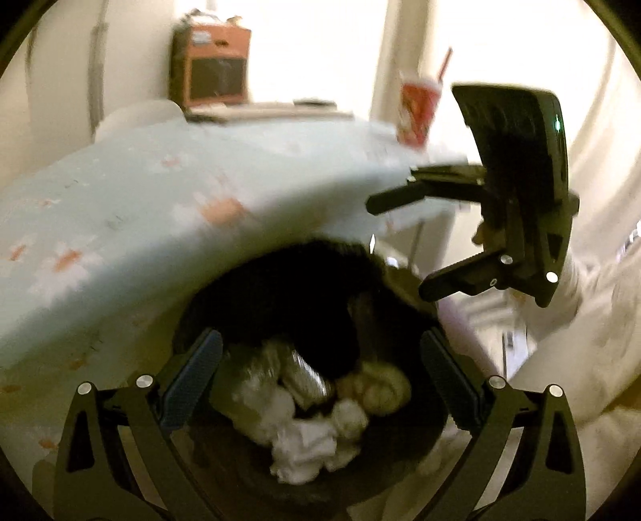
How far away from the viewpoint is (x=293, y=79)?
40.47 inches

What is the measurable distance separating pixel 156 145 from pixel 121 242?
0.251 meters

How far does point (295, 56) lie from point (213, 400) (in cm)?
140.5

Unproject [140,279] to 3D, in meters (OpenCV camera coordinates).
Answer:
(-0.090, 0.008, 0.099)

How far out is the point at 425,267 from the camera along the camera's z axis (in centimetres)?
70.3

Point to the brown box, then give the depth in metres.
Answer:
(212, 64), 0.970 metres

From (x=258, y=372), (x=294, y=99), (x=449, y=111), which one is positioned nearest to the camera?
(x=258, y=372)

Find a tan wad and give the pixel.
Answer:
[381,389]

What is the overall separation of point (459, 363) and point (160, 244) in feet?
0.463

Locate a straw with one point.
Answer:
(445, 64)

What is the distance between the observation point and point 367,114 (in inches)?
35.22

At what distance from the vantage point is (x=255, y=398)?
23.5 cm

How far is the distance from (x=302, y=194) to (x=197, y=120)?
41.5cm

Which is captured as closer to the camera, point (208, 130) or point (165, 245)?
point (165, 245)

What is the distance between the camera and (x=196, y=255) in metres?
0.120

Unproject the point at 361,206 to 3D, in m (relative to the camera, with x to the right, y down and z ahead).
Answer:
(0.038, -0.052, 0.224)

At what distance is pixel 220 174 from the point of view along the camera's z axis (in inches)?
6.78

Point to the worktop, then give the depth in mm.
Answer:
[120,225], 109 mm

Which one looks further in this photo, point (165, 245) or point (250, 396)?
point (250, 396)

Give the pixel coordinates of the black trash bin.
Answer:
(281, 289)

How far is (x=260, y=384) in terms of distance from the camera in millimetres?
247

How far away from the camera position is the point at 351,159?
0.240m

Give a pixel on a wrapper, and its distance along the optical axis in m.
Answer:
(301, 377), 0.269 m
